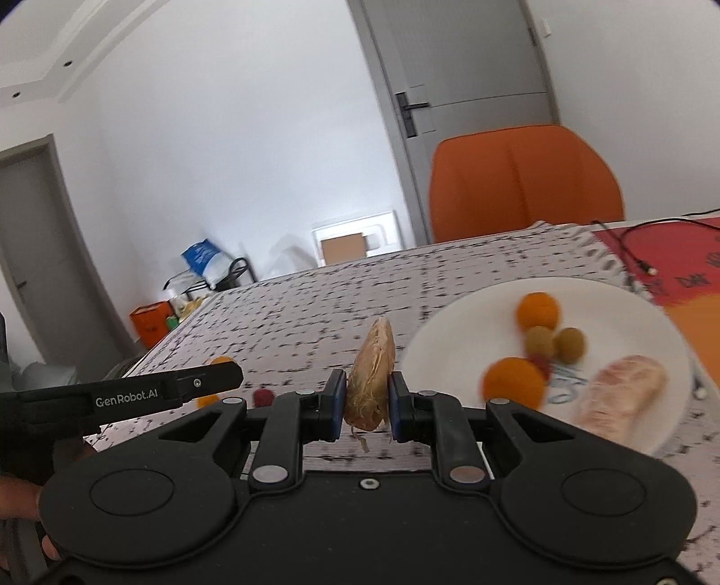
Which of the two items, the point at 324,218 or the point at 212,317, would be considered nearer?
the point at 212,317

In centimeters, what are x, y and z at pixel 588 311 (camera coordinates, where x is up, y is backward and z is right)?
(-1.2, -23.6, 18.1)

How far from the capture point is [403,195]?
166.5 cm

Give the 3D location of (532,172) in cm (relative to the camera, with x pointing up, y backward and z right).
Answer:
(29.4, -68.7, 38.2)

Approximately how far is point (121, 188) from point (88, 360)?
1.348 meters

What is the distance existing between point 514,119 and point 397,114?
1.933 ft

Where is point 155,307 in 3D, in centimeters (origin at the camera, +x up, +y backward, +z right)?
(-7.4, -212.3, -158.5)

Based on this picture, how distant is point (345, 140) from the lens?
1.581 meters

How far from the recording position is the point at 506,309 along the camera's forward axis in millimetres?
273

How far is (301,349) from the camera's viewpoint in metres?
0.345

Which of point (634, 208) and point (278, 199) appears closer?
point (634, 208)

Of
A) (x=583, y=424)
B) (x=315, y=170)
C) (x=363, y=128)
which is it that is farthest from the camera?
(x=315, y=170)

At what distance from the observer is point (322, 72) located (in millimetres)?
1418

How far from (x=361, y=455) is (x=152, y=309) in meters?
2.505

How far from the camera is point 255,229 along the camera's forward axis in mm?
1892

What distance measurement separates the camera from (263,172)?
5.648ft

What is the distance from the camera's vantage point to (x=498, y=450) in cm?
7.4

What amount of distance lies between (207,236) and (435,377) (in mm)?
2092

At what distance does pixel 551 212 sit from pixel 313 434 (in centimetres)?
78.2

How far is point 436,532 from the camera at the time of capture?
42 millimetres

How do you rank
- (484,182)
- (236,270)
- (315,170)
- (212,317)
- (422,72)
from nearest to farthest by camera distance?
1. (212,317)
2. (484,182)
3. (422,72)
4. (315,170)
5. (236,270)

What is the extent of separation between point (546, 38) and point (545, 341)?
166.9 centimetres

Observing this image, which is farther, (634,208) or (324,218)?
(324,218)
